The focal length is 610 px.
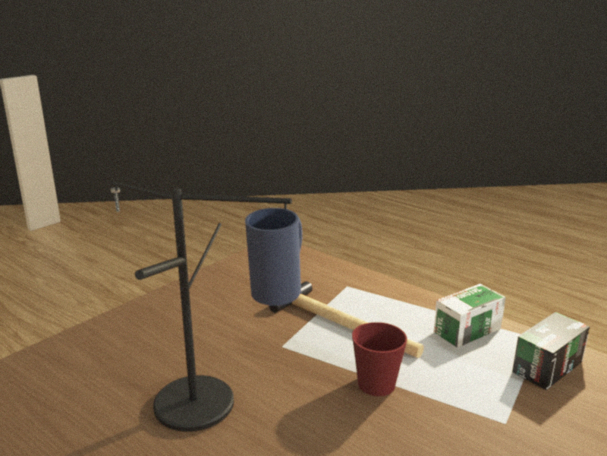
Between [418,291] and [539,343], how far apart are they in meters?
0.350

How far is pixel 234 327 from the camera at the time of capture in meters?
1.196

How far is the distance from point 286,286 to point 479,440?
394mm

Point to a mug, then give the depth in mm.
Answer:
(274, 255), 760 mm

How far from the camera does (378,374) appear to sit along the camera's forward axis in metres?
0.978

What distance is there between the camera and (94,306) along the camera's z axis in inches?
109.18

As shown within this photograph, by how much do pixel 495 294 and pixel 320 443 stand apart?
0.475m

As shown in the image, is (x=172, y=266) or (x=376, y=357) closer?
(x=172, y=266)

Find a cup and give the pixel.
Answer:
(378, 364)

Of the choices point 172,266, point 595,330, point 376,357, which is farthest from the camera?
point 595,330

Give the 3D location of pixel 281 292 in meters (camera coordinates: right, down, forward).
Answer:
(-0.029, 0.084, 0.786)

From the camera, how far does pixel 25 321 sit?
265.3 cm

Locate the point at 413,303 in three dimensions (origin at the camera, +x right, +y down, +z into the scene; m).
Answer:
(0.232, 0.159, 1.282)

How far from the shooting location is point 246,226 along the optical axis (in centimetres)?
76.3

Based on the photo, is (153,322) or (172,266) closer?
(172,266)

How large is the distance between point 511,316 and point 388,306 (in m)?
1.633

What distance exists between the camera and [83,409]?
0.973 metres

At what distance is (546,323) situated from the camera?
107.2 cm

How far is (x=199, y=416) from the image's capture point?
3.073 feet

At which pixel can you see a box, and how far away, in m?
[550,349], 0.997 m
